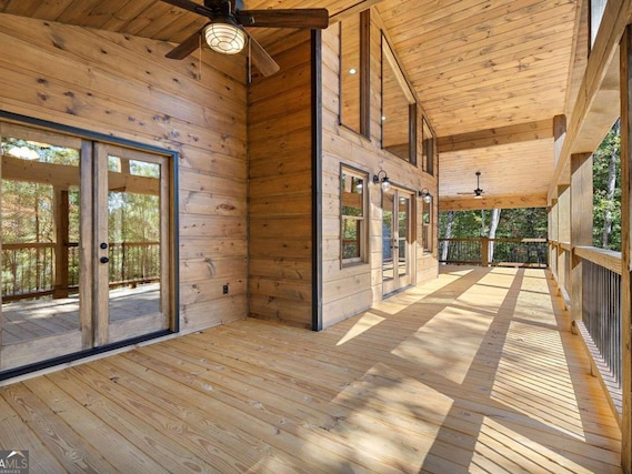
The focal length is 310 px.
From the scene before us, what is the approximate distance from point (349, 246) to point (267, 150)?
5.49ft

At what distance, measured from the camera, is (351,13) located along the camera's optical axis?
10.2ft

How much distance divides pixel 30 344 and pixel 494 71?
750 cm

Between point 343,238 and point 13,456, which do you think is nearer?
point 13,456

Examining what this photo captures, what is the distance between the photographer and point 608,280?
2.46 meters

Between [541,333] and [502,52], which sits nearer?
[541,333]

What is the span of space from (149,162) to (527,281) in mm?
7706

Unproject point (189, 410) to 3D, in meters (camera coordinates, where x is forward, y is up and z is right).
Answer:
(1.91, -1.06, -0.78)

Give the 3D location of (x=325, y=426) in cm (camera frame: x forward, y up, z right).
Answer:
(175, -106, 5)

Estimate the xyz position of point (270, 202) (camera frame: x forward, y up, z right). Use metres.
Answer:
(3.91, 0.43, -0.57)

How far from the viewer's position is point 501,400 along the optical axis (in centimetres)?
205

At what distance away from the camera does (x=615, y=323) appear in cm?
219

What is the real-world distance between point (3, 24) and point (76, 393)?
2699 mm

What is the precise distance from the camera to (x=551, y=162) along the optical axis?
28.7 ft

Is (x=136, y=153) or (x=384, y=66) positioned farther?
(x=384, y=66)

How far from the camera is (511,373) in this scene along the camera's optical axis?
2.44 meters

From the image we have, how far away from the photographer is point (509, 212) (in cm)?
1807

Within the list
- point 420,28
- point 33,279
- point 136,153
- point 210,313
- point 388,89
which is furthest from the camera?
point 388,89

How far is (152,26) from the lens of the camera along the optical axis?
2.91 meters

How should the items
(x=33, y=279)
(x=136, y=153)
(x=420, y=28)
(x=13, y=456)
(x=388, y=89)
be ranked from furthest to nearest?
(x=388, y=89)
(x=420, y=28)
(x=136, y=153)
(x=33, y=279)
(x=13, y=456)

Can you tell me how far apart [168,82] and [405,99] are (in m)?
4.98

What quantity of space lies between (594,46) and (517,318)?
10.2 ft

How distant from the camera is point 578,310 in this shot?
3.36 meters
